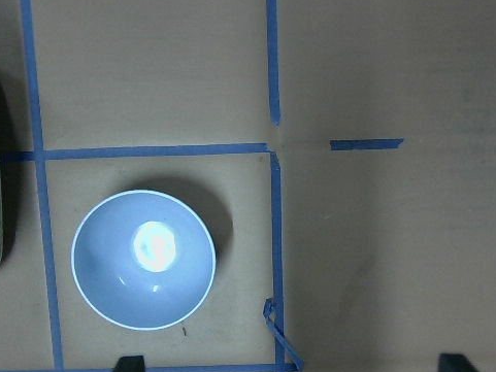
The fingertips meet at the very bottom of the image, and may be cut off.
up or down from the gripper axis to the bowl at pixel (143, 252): Down
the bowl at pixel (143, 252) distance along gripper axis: 13.1 inches
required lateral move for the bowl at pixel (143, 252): Left
